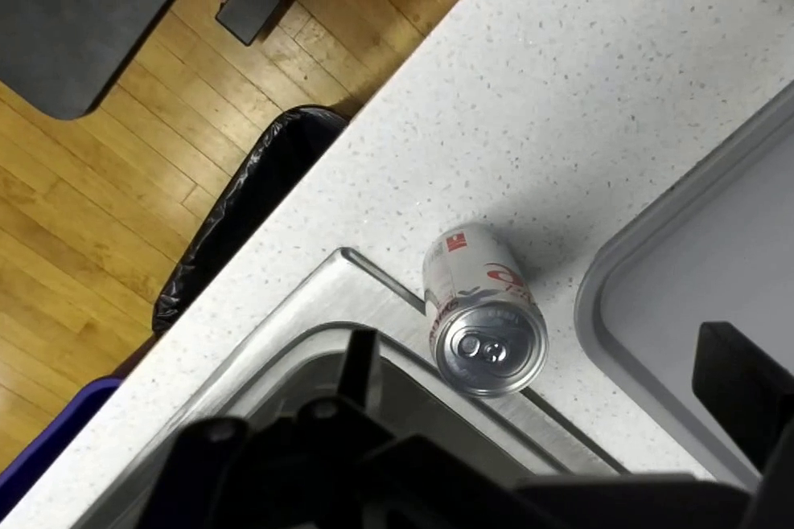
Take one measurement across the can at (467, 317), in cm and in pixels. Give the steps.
Physical size ≈ 5.3 cm
Opposite edges: (428, 337), (528, 288)
Apparent size = √((528 − 428)² + (337 − 288)²) = 111 px
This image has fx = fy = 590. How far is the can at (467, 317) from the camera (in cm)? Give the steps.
Depth = focal length × physical size ÷ apparent size = 590 × 5.3 ÷ 111 = 28.2 cm
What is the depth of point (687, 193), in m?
0.339
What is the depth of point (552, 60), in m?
0.325
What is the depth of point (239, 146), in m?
1.183
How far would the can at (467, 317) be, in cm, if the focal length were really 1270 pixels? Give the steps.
Depth = focal length × physical size ÷ apparent size = 1270 × 5.3 ÷ 111 = 60.6 cm
